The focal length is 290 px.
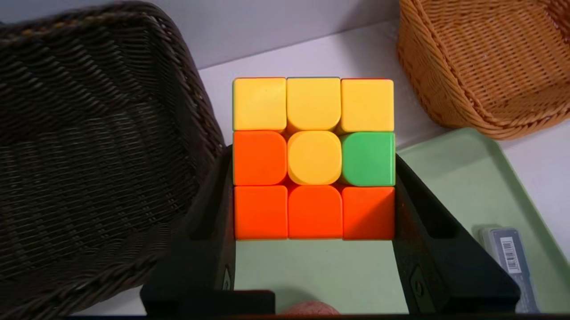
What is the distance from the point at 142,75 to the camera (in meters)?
0.271

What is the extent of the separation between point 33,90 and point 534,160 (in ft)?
1.704

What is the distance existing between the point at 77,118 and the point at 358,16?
0.331m

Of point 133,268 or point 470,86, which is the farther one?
point 470,86

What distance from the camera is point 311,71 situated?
0.348m

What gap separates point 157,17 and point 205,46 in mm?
87

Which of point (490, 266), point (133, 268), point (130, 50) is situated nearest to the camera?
point (490, 266)

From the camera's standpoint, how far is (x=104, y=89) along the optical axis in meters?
0.270

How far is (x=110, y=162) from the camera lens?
0.279 m

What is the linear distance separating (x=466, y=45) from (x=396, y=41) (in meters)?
0.099

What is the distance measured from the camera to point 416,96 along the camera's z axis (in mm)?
340

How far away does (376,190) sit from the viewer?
0.346ft

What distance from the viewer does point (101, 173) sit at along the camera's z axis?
0.901 ft

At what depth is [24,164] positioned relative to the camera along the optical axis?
0.271m

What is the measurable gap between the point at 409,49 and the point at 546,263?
27.0 centimetres

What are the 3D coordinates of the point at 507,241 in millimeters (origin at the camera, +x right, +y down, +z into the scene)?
(225, 80, 286)

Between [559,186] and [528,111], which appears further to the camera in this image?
[559,186]

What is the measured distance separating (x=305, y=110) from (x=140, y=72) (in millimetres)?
225

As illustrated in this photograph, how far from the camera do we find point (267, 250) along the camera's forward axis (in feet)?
0.915

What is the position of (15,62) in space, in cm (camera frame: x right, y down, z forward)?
(-20.5, -7.6, 21.7)

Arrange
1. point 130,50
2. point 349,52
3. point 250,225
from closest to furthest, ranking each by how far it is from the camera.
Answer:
point 250,225 < point 130,50 < point 349,52

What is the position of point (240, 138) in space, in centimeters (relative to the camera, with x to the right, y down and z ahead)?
(-1.6, -0.9, 10.6)
